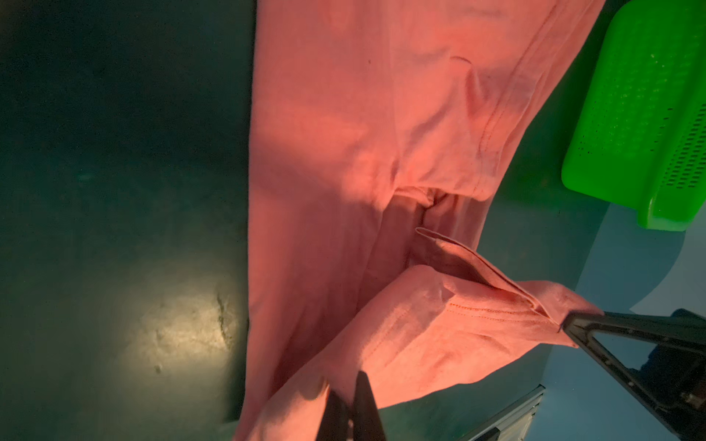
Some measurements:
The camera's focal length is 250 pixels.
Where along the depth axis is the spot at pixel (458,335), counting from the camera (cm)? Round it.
19 centimetres, roughly.
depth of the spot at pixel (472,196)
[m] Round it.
Close to 0.21 metres.
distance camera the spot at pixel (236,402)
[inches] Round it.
Roughly 7 inches.
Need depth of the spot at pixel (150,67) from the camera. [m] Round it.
0.11 metres.
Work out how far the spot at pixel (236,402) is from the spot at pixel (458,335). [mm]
The distance is about 177 millimetres.
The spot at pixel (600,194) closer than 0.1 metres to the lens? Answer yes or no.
No
